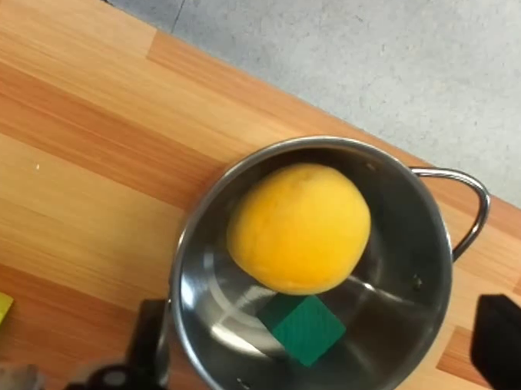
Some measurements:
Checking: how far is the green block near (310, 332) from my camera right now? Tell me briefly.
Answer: The depth of the green block near (310, 332) is 28cm.
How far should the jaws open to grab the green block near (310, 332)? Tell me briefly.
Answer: For the green block near (310, 332), the width is 4cm.
